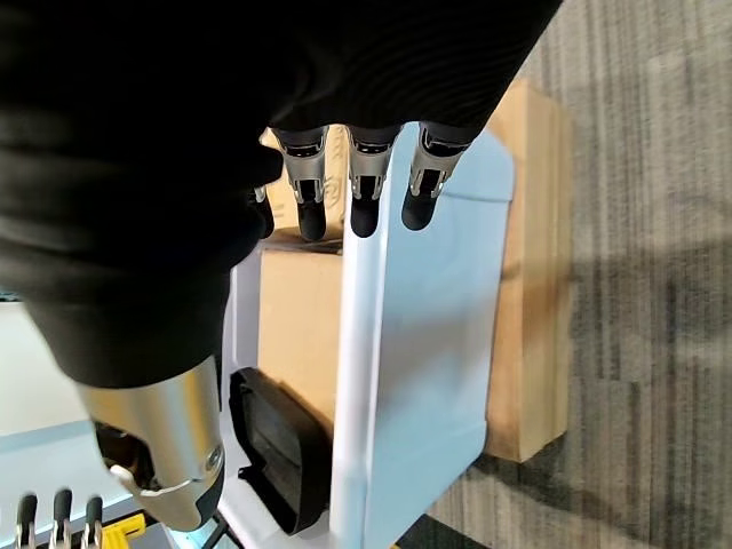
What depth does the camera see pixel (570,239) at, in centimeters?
It's roughly 53.3 cm from the lens.
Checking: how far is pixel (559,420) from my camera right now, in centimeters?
Looks like 52.5 cm.
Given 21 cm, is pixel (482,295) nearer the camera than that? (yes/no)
no
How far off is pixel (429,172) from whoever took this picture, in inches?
It's roughly 5.2 in from the lens.
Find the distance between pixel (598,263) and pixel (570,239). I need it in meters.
roughly 0.051 m
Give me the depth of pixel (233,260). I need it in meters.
About 0.065 m from the camera.
